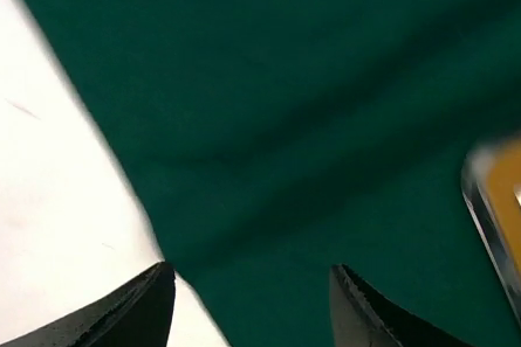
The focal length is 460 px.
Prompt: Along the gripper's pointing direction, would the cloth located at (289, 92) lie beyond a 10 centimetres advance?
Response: yes

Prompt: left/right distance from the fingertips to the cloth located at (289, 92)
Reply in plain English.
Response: To line the gripper up with the cloth located at (289, 92), it needs to move 0.017 metres to the right.

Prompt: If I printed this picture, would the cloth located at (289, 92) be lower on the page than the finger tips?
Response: No.

